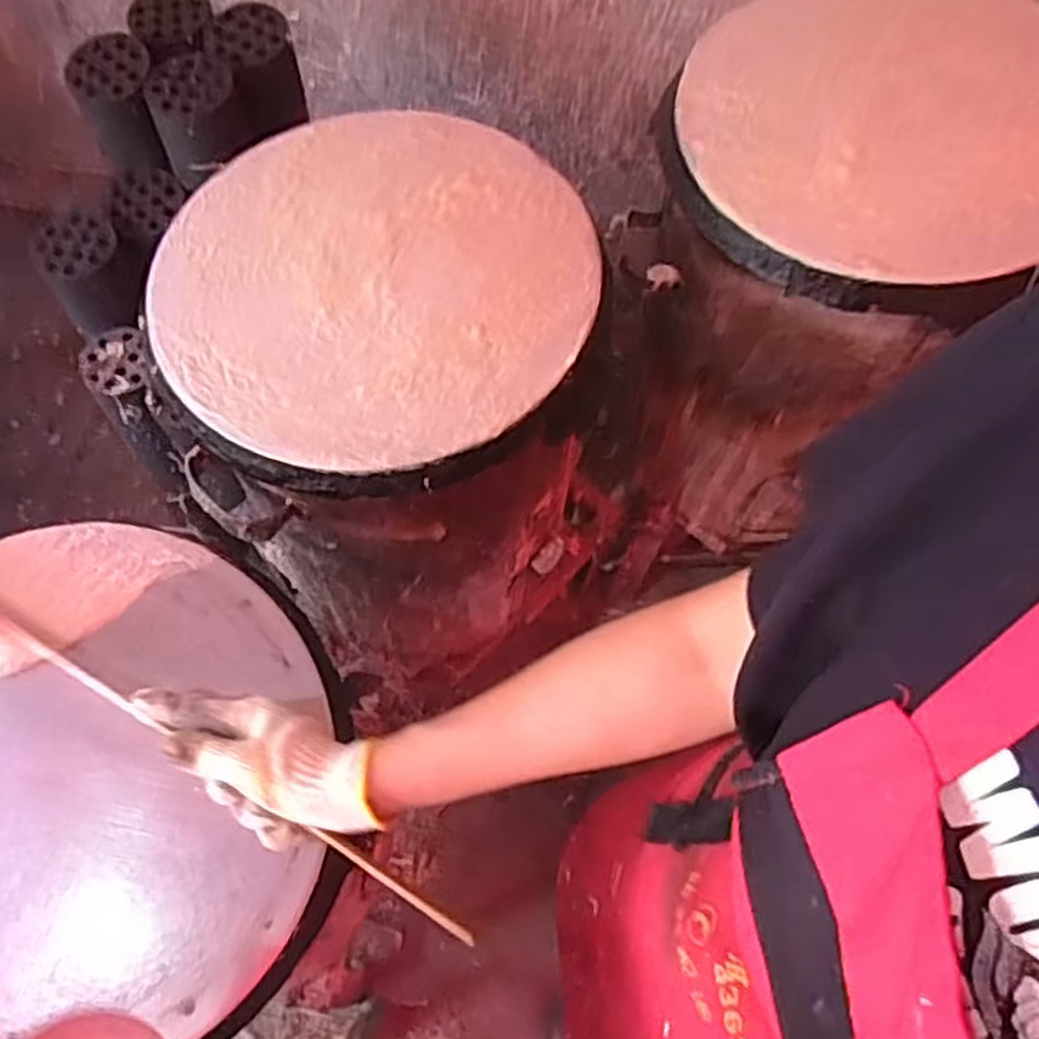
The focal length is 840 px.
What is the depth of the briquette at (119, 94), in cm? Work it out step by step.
Edge pixels: (101, 33), (126, 173)
Real size ≈ 16.7 cm
Apparent size = √((126 − 101)² + (173 − 33)²) = 142 px
Distance from the camera = focal length × real size ÷ apparent size = 840 × 16.7 ÷ 142 = 98.8 cm
